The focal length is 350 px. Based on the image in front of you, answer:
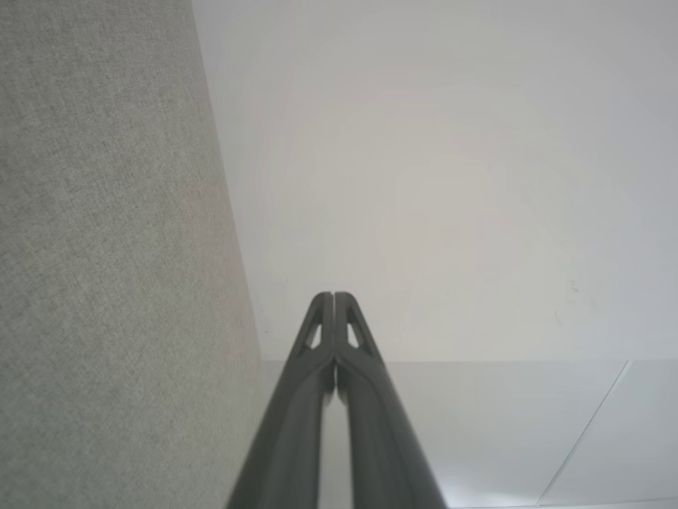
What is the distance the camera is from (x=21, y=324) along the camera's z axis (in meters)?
0.128

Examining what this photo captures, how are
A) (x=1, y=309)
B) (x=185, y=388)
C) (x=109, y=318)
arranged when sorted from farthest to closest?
(x=185, y=388) → (x=109, y=318) → (x=1, y=309)

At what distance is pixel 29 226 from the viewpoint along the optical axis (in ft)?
0.431

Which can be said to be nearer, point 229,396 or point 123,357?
point 123,357

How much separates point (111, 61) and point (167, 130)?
0.054 metres

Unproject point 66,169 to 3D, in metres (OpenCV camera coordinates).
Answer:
(-0.122, -0.038, 0.148)

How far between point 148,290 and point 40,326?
0.219 feet

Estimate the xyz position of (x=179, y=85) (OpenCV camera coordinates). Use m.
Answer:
(-0.116, -0.122, 0.241)

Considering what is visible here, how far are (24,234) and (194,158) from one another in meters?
0.148

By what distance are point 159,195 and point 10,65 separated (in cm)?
10.1

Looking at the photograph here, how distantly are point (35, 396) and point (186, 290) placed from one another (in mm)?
114

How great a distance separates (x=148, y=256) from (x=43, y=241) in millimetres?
66

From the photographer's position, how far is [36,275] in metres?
0.134

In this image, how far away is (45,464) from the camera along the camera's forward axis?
0.138 meters

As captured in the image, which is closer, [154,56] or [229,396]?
[154,56]

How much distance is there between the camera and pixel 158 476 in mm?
210

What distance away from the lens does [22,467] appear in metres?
0.128

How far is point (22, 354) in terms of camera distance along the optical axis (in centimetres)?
12.9

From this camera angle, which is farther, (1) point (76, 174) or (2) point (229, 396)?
(2) point (229, 396)

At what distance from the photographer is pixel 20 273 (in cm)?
12.8

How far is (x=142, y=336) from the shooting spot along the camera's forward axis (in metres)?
0.196

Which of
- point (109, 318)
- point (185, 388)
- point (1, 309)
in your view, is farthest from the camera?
point (185, 388)

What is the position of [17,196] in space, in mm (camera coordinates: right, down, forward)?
(-125, -22, 127)
